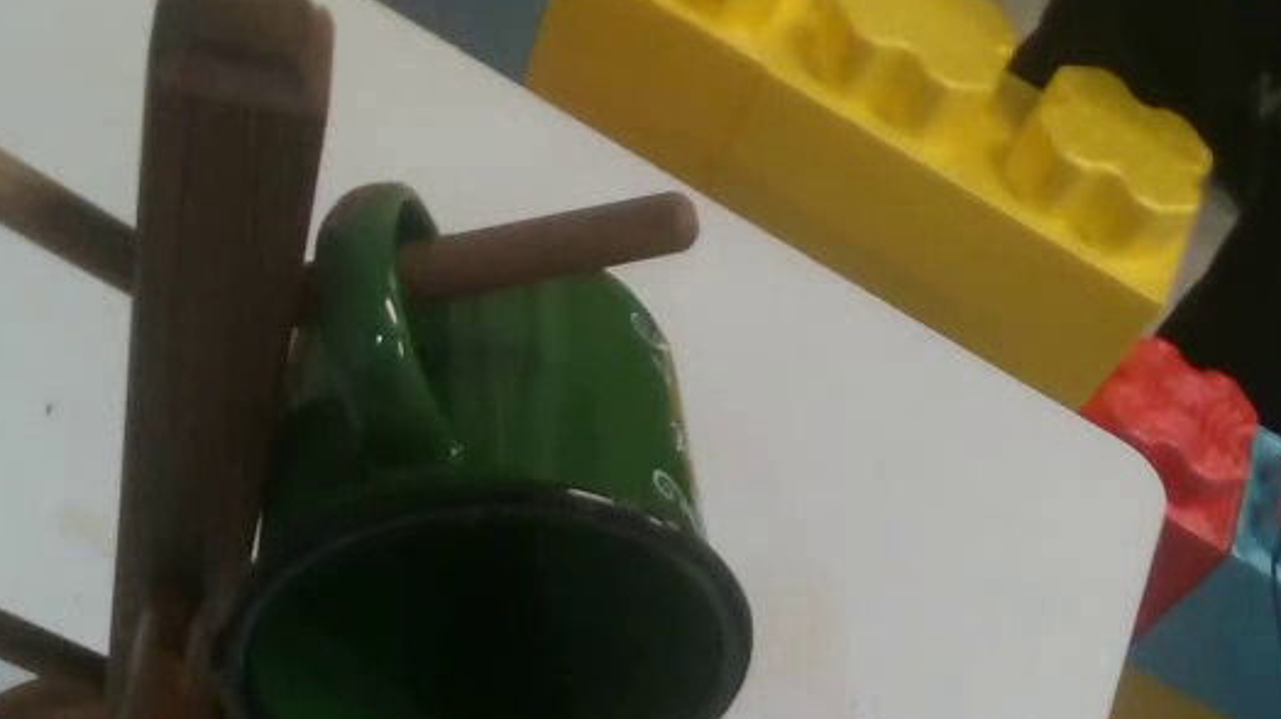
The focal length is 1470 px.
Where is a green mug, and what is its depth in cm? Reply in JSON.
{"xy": [490, 617], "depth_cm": 30.1}
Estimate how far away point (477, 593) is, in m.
0.303
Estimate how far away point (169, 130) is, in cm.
19.6
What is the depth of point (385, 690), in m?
0.285
